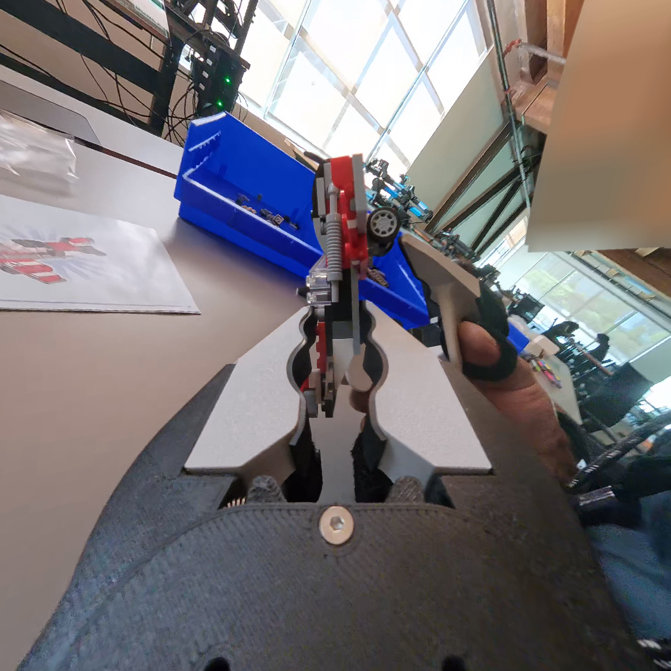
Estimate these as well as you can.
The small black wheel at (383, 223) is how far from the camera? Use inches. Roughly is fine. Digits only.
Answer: 5
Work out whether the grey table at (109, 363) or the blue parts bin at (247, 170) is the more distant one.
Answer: blue parts bin
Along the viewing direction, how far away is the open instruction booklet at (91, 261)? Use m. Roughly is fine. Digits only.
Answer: 0.22
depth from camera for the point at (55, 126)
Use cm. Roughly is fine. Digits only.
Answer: 33
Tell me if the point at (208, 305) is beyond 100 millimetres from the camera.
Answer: Yes.
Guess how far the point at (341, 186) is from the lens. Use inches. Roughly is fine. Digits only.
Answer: 5
